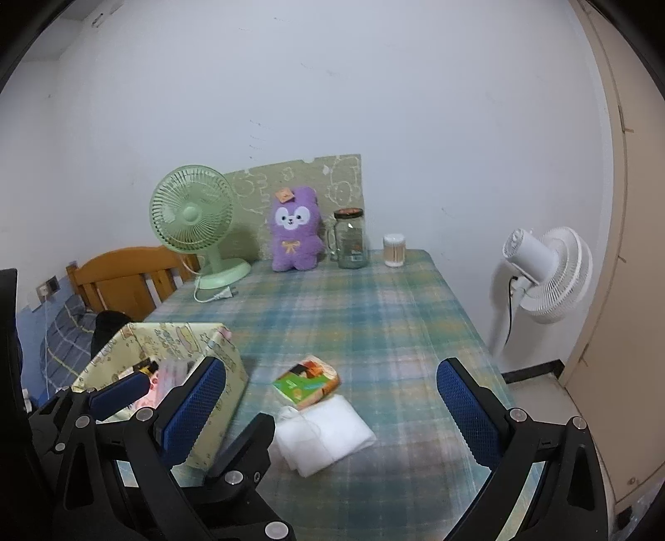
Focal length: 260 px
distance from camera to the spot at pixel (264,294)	562 mm
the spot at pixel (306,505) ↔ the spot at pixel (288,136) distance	743 mm
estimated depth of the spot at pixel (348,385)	309 mm
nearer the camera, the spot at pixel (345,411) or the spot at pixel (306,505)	the spot at pixel (306,505)
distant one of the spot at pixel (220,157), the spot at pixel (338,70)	the spot at pixel (220,157)
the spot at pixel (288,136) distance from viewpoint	597 mm
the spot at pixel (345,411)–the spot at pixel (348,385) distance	66 mm
